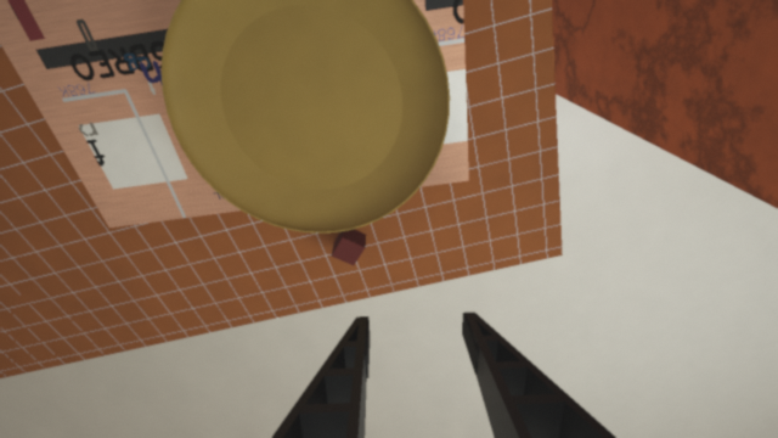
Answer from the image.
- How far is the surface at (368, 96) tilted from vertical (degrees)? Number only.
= 90
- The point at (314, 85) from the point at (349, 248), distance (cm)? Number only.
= 18
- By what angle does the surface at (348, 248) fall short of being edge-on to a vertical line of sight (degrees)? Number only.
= 89
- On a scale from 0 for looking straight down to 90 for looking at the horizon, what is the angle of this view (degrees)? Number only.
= 30
